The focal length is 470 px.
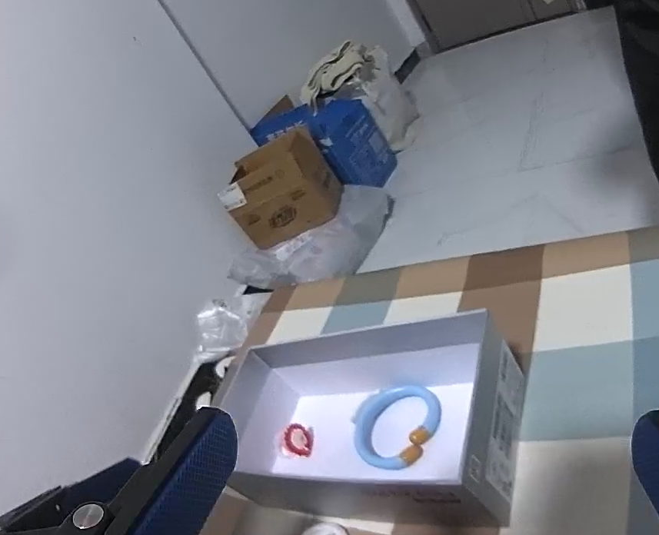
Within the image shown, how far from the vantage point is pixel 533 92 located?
1.45 m

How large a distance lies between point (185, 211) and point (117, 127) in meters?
0.30

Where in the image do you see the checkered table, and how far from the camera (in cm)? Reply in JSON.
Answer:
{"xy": [647, 327], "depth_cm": 22.2}

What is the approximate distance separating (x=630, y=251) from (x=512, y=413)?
0.464 feet

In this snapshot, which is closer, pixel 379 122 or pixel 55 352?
pixel 55 352

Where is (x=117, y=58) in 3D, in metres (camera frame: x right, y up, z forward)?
(-0.597, 0.543, 1.097)

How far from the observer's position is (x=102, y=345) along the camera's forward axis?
1026 millimetres

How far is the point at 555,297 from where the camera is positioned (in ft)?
0.93

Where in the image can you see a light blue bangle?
(401, 429)

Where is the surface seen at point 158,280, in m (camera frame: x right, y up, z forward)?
(-0.443, -0.032, 1.166)

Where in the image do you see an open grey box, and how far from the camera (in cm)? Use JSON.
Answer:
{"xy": [487, 455], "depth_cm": 19.1}

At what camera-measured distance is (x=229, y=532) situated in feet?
0.97

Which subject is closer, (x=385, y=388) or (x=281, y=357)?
(x=385, y=388)

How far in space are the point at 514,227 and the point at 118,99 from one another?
1.05 m

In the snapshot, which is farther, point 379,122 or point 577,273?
point 379,122

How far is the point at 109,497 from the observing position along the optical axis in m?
0.23

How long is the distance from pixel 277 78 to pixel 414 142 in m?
0.54

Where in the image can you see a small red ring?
(294,436)

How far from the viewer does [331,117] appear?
142.0cm

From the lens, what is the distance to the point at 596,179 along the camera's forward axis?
0.96 meters

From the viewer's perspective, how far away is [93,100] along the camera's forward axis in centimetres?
104.8
